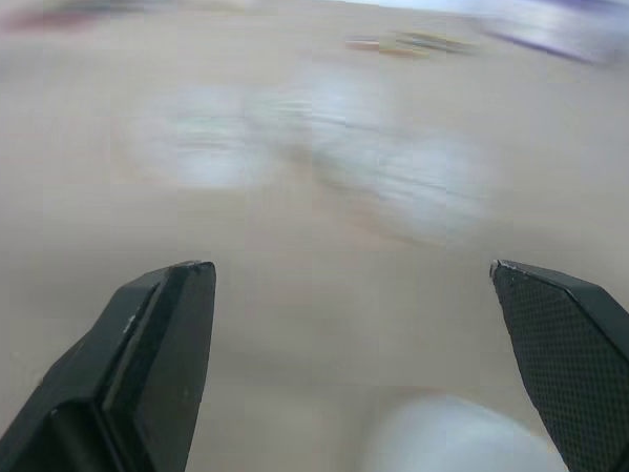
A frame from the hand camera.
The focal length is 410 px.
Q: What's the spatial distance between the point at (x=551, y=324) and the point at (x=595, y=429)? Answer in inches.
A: about 0.7 inches
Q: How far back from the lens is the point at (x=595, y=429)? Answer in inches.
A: about 2.6 inches
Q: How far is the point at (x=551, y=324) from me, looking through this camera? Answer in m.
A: about 0.077 meters
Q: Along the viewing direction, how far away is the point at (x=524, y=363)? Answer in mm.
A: about 87 millimeters
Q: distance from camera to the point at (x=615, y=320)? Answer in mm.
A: about 67 millimeters
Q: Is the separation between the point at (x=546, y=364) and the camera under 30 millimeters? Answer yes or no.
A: no
